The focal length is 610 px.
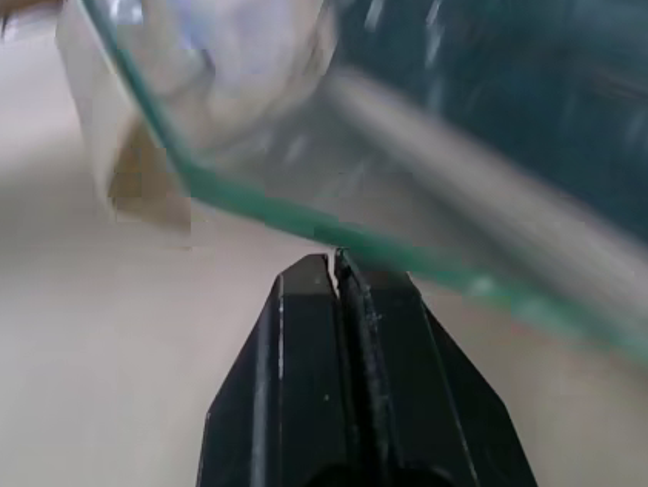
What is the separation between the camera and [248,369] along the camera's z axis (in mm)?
67

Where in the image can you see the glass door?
(439, 207)

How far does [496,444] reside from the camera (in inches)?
2.42

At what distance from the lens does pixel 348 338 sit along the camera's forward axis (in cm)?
7.4

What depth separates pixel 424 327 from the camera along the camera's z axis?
7.1cm

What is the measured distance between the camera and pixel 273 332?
0.227 feet

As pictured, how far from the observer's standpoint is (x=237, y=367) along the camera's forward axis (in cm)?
6.8

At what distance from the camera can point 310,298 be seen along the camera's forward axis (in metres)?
0.073

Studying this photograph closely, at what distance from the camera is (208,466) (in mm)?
60
